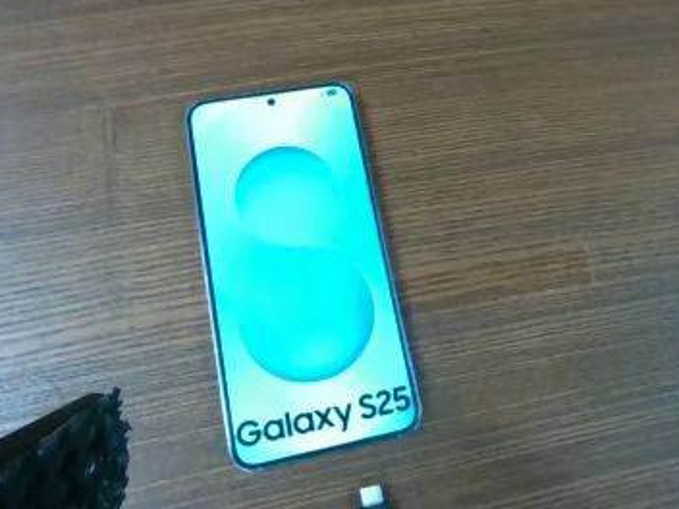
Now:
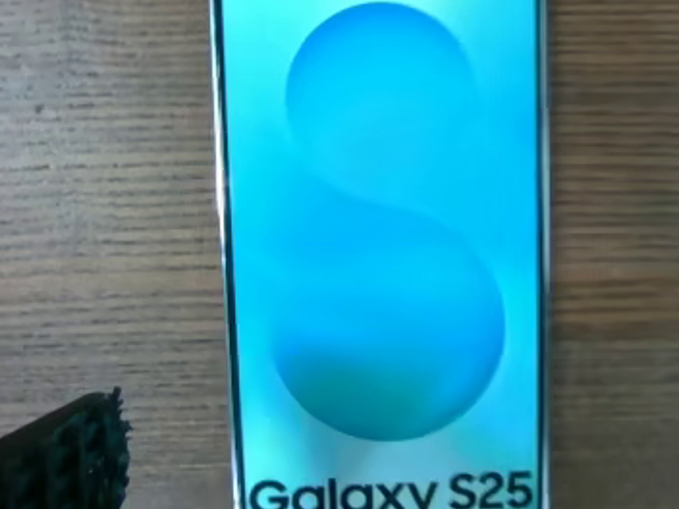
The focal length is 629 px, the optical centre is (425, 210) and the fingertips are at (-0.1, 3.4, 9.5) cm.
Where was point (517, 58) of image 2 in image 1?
[354, 164]
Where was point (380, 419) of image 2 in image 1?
[311, 368]
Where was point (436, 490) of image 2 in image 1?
[351, 408]
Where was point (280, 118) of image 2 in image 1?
[233, 210]
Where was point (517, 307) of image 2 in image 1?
[378, 292]
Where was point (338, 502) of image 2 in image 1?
[292, 427]
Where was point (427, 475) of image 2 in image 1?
[344, 399]
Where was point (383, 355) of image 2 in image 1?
[306, 329]
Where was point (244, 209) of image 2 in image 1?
[218, 260]
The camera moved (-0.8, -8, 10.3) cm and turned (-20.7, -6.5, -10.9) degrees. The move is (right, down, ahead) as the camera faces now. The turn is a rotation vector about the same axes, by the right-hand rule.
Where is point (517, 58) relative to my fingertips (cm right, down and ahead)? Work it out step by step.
Match in image 1: (354, 164)
Lens distortion: small
Corrected for the turn = (354, 164) rotated by (20.7, 6.5, 10.9) degrees = (457, -87)
Disparity in y = -87 - 58 = -145 px
Pixels from centre = -87 - 210 = -297 px
Depth = (focal length · move down - pixels from centre · move ahead) / disparity = (629 · (-8) - (-297) · 10.3) / (-145) = (-5032 - (-3059.1)) / (-145) = -1972.9 / (-145) = 13.6 cm
Right of the camera = (x - centre x) · depth / focal length = (517 - 425) · 13.6 / 629 = 2.0 cm
Down from the camera = (y - centre y) · depth / focal length = (58 - 210) · 13.6 / 629 = -3.3 cm
Offset = (right, down, depth) - fingertips = (2.0, -3.3, 13.6) - (-0.1, 3.4, 9.5) = (2.1, -6.7, 4.1) cm
Is that point where the fingertips would close? no
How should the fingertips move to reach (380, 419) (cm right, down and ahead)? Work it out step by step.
Match in image 1: (311, 368)
Lens distortion: small
Corrected for the turn = (311, 368) rotated by (20.7, 6.5, 10.9) degrees = (380, 121)
Disparity in y = 121 - 419 = -298 px
Pixels from centre = 121 - 210 = -89 px
Depth = (focal length · move down - pixels from centre · move ahead) / disparity = (629 · (-8) - (-89) · 10.3) / (-298) = (-5032 - (-916.7)) / (-298) = -4115.3 / (-298) = 13.8 cm
Right of the camera = (x - centre x) · depth / focal length = (380 - 425) · 13.8 / 629 = -1.0 cm
Down from the camera = (y - centre y) · depth / focal length = (419 - 210) · 13.8 / 629 = 4.6 cm
Offset = (right, down, depth) - fingertips = (-1.0, 4.6, 13.8) - (-0.1, 3.4, 9.5) = (-0.9, 1.2, 4.3) cm
Is that point where the fingertips would close? no
